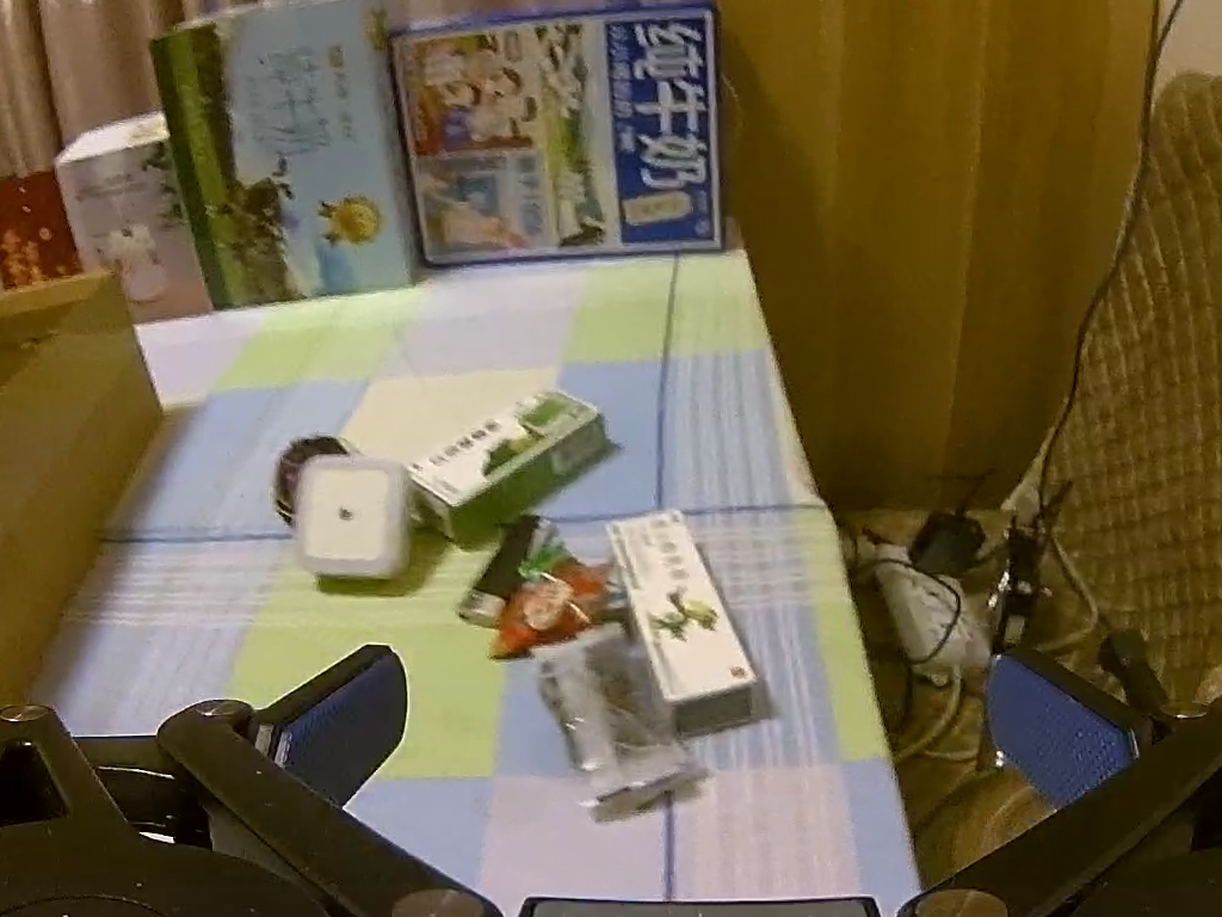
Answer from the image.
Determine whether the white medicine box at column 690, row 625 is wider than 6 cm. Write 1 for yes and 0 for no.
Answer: 0
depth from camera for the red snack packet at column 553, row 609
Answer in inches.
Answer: The depth is 16.0 in.
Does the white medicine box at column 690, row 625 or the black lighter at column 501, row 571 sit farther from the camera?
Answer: The black lighter is more distant.
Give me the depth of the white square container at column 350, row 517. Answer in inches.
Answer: That's 17.8 in.
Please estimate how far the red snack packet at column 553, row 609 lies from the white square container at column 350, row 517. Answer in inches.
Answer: I'd say 5.2 in.
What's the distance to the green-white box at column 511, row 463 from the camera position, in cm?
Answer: About 49.3 cm.
